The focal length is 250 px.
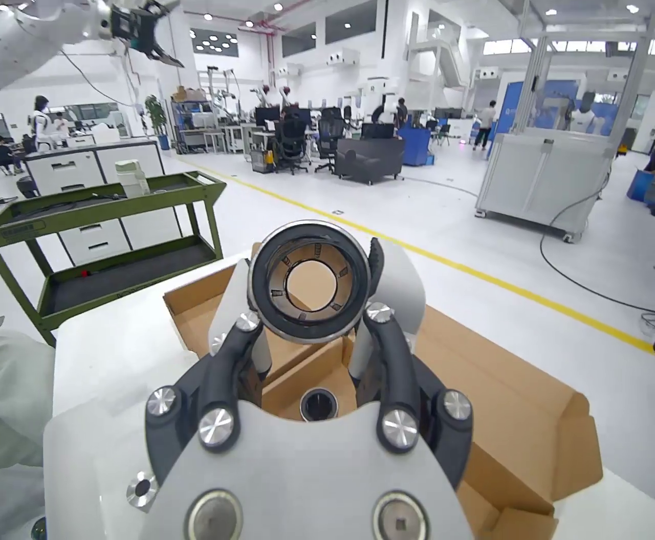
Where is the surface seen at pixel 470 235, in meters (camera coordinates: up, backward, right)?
(0.223, -2.286, 1.415)

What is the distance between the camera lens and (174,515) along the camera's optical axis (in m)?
0.043

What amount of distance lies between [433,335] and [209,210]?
0.890m

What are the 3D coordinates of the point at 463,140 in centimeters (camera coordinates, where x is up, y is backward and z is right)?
(324.1, -644.8, 385.8)

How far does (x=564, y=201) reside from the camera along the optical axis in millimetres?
2083

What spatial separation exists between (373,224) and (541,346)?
5.445 feet

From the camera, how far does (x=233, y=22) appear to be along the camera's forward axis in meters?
6.254

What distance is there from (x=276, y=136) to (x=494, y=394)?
4.565 meters

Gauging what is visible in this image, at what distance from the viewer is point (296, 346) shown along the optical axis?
1.591ft

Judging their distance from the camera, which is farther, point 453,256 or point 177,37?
point 177,37

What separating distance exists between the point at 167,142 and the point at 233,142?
5.210 ft

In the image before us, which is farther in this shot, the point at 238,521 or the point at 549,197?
the point at 549,197

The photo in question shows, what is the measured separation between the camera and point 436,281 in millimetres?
1652

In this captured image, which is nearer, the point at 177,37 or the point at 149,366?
the point at 149,366

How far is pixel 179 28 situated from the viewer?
5316 millimetres

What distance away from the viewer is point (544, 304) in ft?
4.742

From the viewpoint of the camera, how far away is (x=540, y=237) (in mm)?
2292

